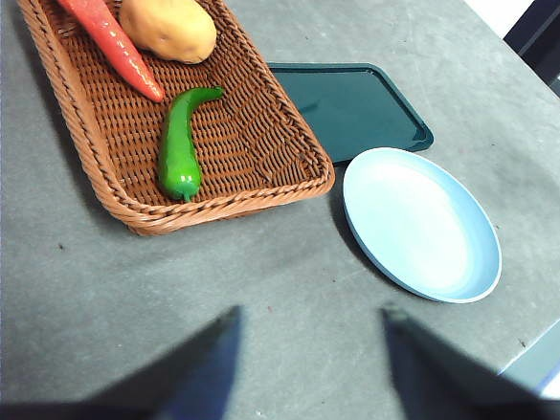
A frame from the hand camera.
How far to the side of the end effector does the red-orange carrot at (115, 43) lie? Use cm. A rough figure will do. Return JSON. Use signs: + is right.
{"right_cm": -17}

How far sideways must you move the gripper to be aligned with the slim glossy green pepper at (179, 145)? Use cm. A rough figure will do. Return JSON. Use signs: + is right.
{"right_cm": -11}

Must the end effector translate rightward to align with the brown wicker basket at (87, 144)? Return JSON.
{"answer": false}

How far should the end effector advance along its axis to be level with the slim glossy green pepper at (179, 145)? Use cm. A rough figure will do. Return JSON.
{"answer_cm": 24}

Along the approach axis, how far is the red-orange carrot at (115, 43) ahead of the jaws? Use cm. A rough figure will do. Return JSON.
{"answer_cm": 29}

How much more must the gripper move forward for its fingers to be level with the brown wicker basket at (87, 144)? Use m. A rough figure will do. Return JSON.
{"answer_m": 0.18}

